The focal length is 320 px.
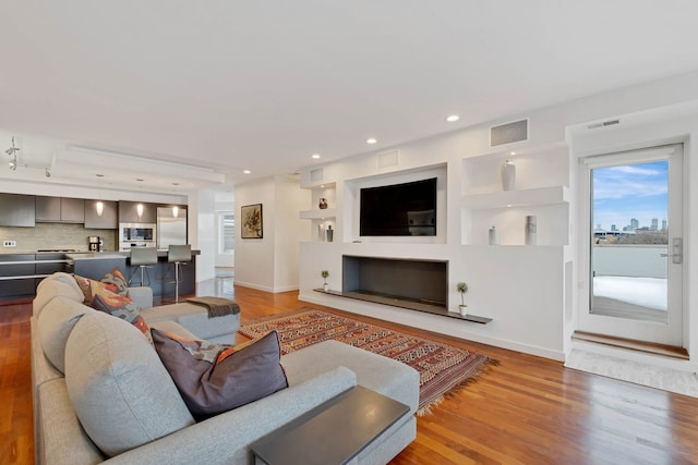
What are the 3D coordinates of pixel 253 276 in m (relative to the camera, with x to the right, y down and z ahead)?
(-2.22, 1.02, 7.52)

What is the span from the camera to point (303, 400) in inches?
47.1

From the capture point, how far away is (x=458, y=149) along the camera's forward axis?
403 centimetres

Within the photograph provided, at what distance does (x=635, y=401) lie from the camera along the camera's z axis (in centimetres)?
241

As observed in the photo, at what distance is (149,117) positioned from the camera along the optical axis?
11.9ft

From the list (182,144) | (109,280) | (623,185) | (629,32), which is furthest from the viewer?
(182,144)

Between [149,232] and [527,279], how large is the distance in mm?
8192

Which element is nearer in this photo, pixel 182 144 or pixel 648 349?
pixel 648 349

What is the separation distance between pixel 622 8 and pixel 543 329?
2741 millimetres

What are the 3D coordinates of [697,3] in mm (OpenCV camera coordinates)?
(2041, -1341, 1890)

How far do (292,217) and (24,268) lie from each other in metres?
4.85

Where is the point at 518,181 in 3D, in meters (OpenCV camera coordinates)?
(1.99, -0.60, 3.79)

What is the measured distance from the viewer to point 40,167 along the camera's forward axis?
643cm

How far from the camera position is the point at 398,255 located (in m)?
4.58

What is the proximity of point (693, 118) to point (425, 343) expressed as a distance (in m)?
3.32

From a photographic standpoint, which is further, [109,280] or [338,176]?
[338,176]

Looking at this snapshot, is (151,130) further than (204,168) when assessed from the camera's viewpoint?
No

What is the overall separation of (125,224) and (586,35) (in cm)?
883

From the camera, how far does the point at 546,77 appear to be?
2756 millimetres

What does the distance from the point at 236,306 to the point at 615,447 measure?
3069mm

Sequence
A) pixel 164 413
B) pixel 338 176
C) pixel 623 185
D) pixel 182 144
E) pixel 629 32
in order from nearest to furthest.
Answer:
pixel 164 413 < pixel 629 32 < pixel 623 185 < pixel 182 144 < pixel 338 176

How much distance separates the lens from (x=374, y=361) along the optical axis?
6.62 ft

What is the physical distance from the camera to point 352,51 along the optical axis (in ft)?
7.79
